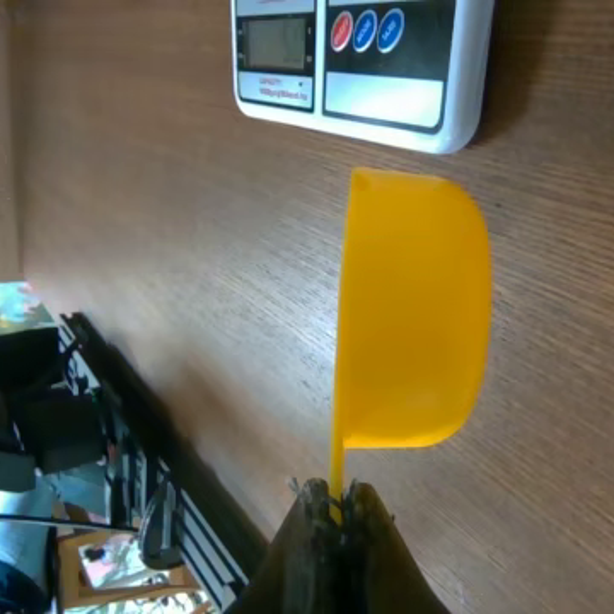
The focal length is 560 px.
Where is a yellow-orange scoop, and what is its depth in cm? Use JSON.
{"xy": [413, 333], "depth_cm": 10.1}
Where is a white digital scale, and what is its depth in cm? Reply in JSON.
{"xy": [360, 69], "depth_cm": 20.9}
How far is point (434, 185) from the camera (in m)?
0.114
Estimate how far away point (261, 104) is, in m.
0.268
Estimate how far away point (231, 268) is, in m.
0.344
